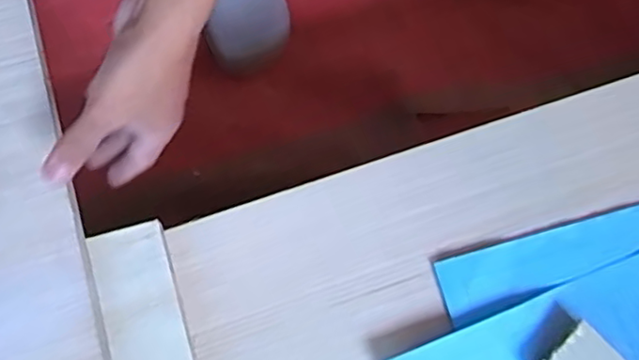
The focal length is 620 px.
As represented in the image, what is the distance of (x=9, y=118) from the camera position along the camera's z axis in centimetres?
42.0

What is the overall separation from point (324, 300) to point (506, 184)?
0.163 m

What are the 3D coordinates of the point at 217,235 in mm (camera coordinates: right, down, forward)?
(-73, 38, 444)

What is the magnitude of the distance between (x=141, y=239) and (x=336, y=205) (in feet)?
0.453

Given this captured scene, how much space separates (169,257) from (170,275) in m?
0.013

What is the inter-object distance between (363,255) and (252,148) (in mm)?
274

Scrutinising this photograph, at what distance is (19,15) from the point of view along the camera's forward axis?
43.2 centimetres

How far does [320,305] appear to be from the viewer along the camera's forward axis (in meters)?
0.442

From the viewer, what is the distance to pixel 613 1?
0.717 meters

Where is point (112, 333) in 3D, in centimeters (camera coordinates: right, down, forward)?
(-13.4, 9.7, 41.0)

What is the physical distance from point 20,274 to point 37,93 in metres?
0.123

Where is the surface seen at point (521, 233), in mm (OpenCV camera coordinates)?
(147, 37, 465)

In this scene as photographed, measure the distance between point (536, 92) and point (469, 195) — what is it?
305 mm

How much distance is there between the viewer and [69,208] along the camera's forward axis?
1.341 feet

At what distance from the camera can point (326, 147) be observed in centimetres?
67.8

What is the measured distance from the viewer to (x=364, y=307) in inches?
17.53

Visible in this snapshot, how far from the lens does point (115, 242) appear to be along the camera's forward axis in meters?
0.425

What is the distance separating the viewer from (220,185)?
661mm
